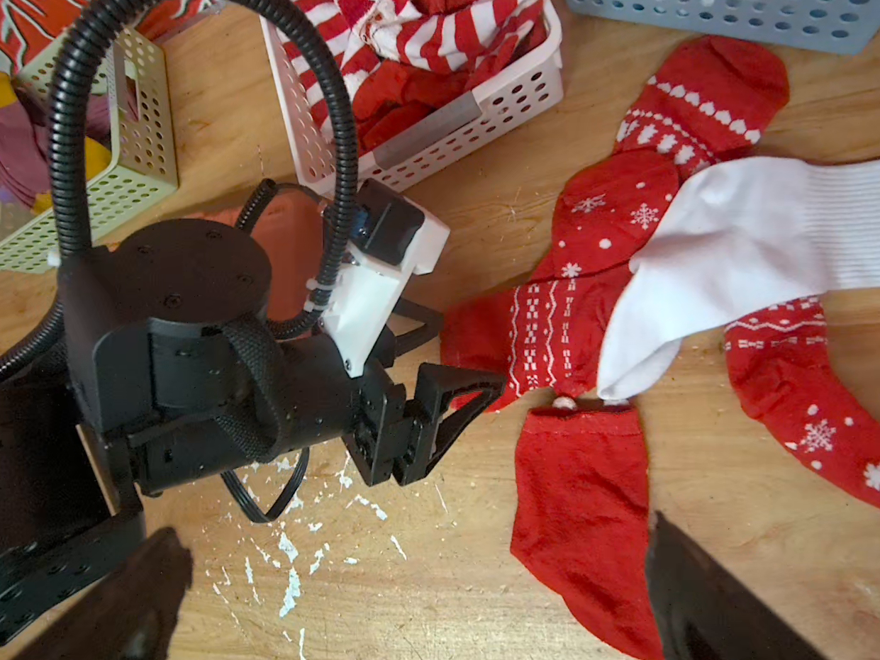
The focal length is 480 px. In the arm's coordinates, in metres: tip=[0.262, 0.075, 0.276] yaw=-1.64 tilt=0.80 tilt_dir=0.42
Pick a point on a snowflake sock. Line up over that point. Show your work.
Snowflake sock: at (842, 441)
Going straight down, the gripper lands at: (585, 444)
Error right in the picture: about 0.128 m
Error up in the picture: about 0.011 m
Picture right, in the arm's axes = (cos(yaw), sin(yaw)) = (cos(-1.64), sin(-1.64)) = (-0.069, -0.998)
Picture up, in the arm's axes = (-sin(yaw), cos(yaw)) = (0.998, -0.069)
Move = error right * picture right + error up * picture up = 0.128 * (-0.069, -0.998) + 0.011 * (0.998, -0.069) = (0.002, -0.129) m
Goal = tip + move = (0.262, 0.075) + (0.002, -0.129) = (0.264, -0.054) m
Distance to move = sqrt(0.002^2 + (-0.129)^2) = 0.129 m
Lined up to begin with (within 0.02 m)? 0.129 >= 0.02, so no
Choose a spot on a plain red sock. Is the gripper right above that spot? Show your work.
Plain red sock: at (583, 528)
Going straight down, the gripper lands at: (585, 444)
Error right in the picture: about -0.003 m
Error up in the picture: about -0.047 m
Picture right, in the arm's axes = (cos(yaw), sin(yaw)) = (cos(-1.64), sin(-1.64)) = (-0.069, -0.998)
Picture up, in the arm's axes = (-sin(yaw), cos(yaw)) = (0.998, -0.069)
Move = error right * picture right + error up * picture up = -0.003 * (-0.069, -0.998) + (-0.047) * (0.998, -0.069) = (-0.047, 0.006) m
Goal = tip + move = (0.262, 0.075) + (-0.047, 0.006) = (0.215, 0.081) m
Distance to move = sqrt((-0.047)^2 + 0.006^2) = 0.047 m
Lined up (within 0.02 m)? 0.047 >= 0.02, so no
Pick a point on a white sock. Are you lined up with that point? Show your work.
White sock: at (819, 220)
Going straight down, the gripper lands at: (585, 444)
Error right in the picture: about 0.142 m
Error up in the picture: about 0.125 m
Picture right, in the arm's axes = (cos(yaw), sin(yaw)) = (cos(-1.64), sin(-1.64)) = (-0.069, -0.998)
Picture up, in the arm's axes = (-sin(yaw), cos(yaw)) = (0.998, -0.069)
Move = error right * picture right + error up * picture up = 0.142 * (-0.069, -0.998) + 0.125 * (0.998, -0.069) = (0.115, -0.150) m
Goal = tip + move = (0.262, 0.075) + (0.115, -0.150) = (0.377, -0.075) m
Distance to move = sqrt(0.115^2 + (-0.150)^2) = 0.189 m
Lined up (within 0.02 m)? 0.189 >= 0.02, so no
